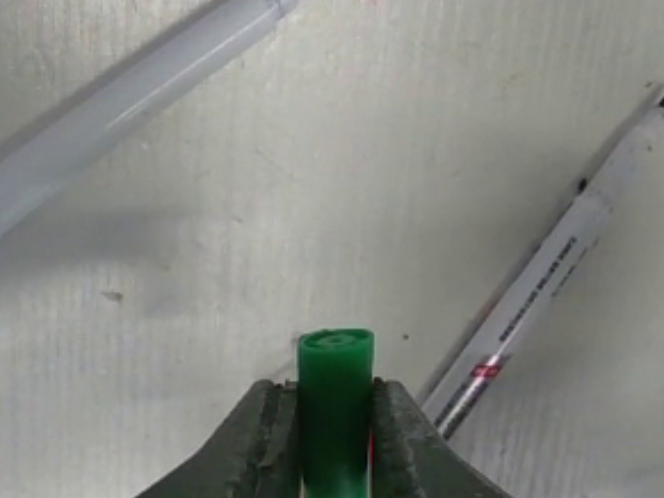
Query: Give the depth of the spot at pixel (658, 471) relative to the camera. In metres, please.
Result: 0.279 metres
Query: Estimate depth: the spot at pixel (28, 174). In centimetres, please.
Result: 15.6 centimetres
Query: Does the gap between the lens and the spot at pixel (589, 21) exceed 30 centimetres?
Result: no
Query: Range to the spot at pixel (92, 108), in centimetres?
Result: 15.9 centimetres
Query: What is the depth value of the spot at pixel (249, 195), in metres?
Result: 0.183 metres
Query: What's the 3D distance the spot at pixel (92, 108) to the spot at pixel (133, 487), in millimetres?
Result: 85 millimetres
